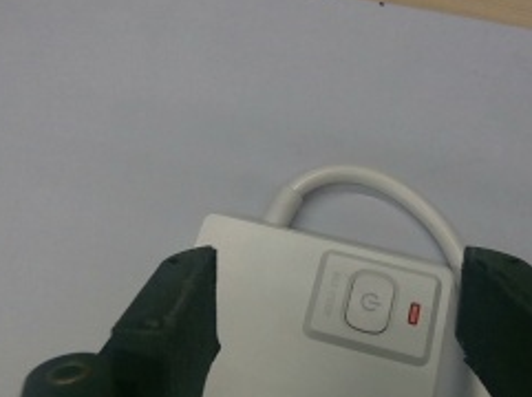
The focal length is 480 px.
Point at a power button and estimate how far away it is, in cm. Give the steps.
Position in the image: (363, 298)
Edge pixels: (364, 332), (376, 272)
Apparent span = sqrt((376 - 364)^2 + (332 - 272)^2) = 61 px
Physical span ≈ 1.9 cm
Distance from the camera = focal length * physical span / apparent span = 480 * 1.9 / 61 = 15.0 cm
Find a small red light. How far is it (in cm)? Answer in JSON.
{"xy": [413, 314], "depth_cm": 14.7}
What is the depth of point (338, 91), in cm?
20.8
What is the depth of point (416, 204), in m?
0.18
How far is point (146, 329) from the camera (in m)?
0.07
